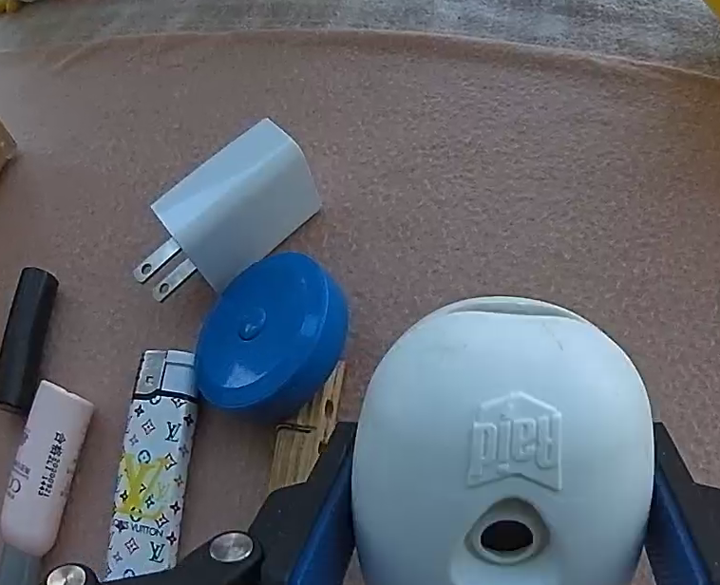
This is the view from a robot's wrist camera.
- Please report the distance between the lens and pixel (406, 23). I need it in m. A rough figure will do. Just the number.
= 0.24
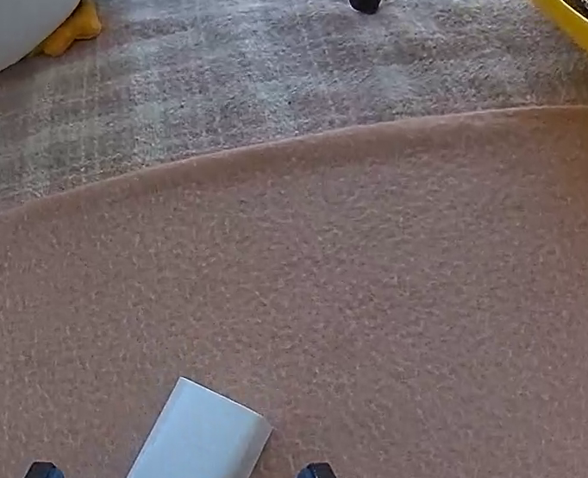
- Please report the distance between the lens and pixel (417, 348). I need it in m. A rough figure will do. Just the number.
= 0.15
